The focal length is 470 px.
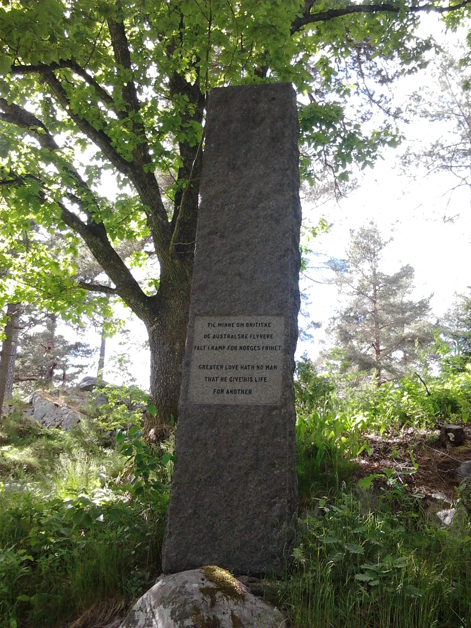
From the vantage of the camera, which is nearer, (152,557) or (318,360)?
(152,557)

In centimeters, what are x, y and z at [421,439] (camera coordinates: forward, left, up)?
(499, -197, -133)

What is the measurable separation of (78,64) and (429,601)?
23.4 feet

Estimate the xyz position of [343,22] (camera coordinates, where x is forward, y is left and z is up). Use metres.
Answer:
(7.27, -1.66, 4.49)

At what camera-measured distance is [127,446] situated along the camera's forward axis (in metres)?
3.69

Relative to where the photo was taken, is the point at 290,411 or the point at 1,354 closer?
the point at 290,411

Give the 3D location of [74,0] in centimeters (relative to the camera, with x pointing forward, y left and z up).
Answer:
(574, 196, 382)

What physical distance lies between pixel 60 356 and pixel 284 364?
23.6 metres

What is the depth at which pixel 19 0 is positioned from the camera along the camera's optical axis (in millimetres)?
5012

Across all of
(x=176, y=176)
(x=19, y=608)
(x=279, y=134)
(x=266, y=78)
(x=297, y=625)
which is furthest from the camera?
(x=176, y=176)

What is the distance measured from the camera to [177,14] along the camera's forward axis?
5.79 meters

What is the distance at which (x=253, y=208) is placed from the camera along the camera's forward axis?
401 centimetres

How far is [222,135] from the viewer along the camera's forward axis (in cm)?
431

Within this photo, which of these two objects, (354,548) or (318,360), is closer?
(354,548)

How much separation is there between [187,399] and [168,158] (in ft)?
14.7

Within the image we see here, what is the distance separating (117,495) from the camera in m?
4.39

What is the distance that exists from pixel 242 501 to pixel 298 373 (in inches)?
121

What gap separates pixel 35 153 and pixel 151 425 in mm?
4394

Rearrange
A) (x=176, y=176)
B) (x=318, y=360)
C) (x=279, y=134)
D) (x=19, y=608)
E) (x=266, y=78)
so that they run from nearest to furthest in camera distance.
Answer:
(x=19, y=608) < (x=279, y=134) < (x=266, y=78) < (x=176, y=176) < (x=318, y=360)

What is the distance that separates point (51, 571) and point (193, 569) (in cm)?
119

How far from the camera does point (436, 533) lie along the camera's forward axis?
3.16 meters

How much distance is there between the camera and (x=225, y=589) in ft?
8.86

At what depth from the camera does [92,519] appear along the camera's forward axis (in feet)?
11.8
